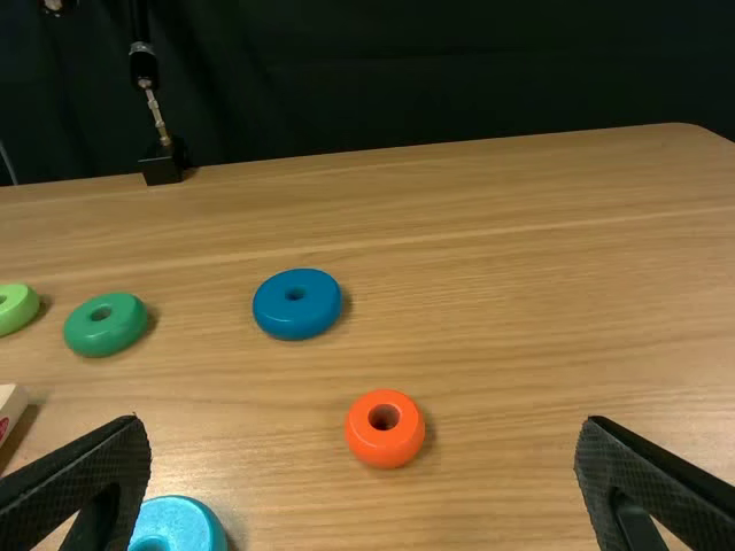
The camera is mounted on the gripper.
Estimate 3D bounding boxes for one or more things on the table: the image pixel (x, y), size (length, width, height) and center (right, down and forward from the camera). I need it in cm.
1. orange ring: [385, 428]; [4.0, 4.0, 2.1]; [1.0, 8.8, 24.3] cm

